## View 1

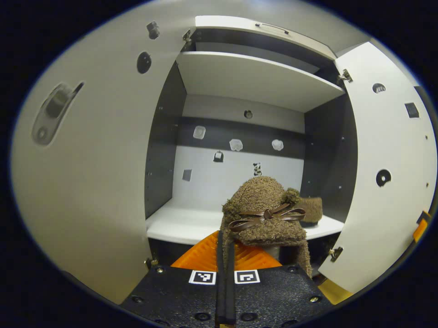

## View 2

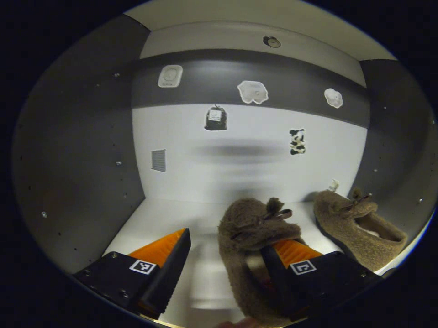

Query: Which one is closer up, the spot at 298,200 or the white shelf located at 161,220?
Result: The white shelf located at 161,220.
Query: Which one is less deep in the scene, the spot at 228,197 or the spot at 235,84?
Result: The spot at 235,84.
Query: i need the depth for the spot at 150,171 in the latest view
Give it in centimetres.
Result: 25.8 cm.
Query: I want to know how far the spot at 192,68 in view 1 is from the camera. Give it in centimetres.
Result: 32.1 cm.
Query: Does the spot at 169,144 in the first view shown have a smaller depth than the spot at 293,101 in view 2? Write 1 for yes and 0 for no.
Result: 0
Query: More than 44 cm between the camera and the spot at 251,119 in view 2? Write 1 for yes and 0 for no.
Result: 0
